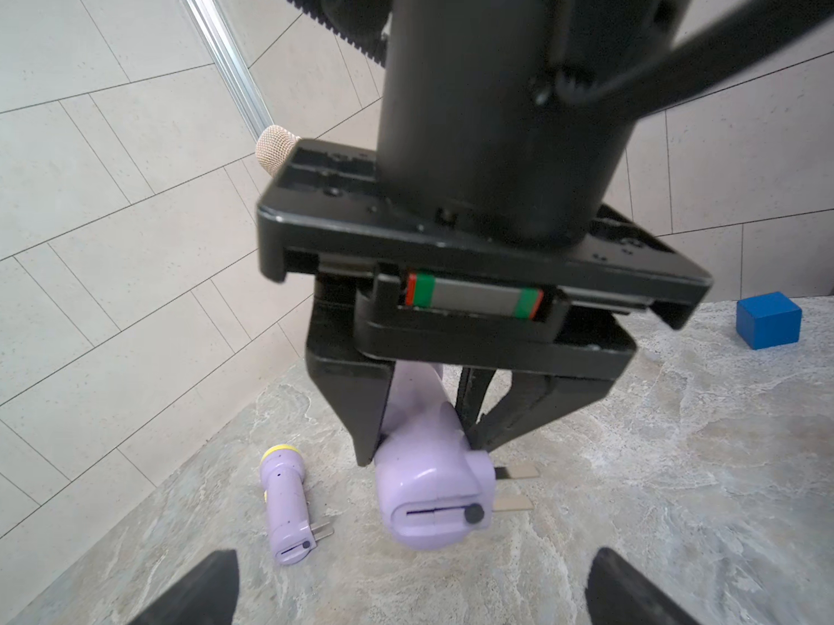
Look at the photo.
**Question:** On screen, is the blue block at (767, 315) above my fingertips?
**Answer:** yep

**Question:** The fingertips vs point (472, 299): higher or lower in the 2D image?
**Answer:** lower

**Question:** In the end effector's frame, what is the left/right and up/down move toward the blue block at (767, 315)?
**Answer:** right by 27.7 centimeters, down by 2.1 centimeters

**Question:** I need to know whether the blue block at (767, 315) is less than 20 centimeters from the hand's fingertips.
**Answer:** nope

